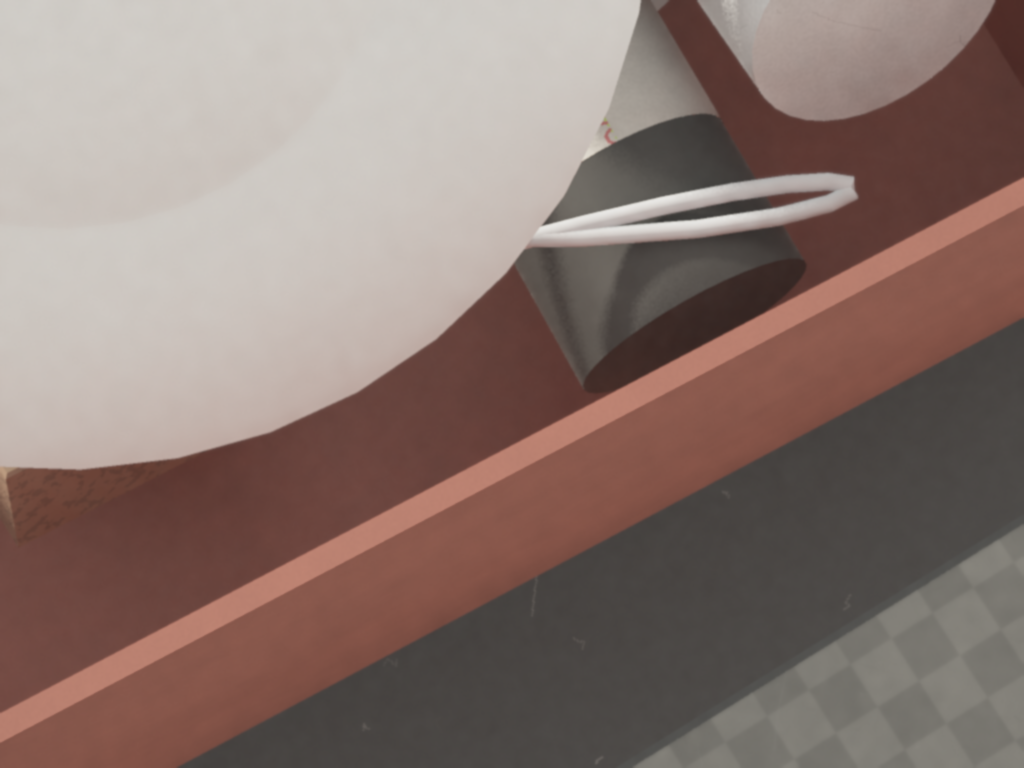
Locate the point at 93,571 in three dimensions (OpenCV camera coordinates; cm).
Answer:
(-11.0, 4.9, 55.3)

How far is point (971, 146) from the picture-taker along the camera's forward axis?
0.578 meters

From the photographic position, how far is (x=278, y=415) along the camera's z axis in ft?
1.510

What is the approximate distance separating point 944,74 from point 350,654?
0.754 ft

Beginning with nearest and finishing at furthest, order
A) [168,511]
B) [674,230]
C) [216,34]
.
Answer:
[216,34], [674,230], [168,511]

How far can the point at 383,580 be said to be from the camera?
16.91 inches

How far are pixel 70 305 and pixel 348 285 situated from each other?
5.9cm

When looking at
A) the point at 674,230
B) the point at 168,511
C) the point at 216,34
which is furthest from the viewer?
the point at 168,511

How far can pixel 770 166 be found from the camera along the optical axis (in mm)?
577

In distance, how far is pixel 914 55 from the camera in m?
0.461

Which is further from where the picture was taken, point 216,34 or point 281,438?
point 281,438

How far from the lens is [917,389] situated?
1.857 ft

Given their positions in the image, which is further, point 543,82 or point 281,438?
point 281,438

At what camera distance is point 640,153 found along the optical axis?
47.7 cm

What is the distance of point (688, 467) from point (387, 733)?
0.360 ft

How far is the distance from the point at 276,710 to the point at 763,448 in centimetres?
14.2

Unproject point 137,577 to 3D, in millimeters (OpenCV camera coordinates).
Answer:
(-98, 51, 553)

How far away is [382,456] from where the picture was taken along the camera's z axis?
0.559 meters

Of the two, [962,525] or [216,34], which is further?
[962,525]

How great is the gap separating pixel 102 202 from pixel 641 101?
0.124 metres

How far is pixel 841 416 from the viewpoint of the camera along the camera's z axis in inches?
22.23

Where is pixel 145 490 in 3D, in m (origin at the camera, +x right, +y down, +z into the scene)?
(-0.097, 0.028, 0.558)

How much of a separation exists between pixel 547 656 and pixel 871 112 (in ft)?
0.569
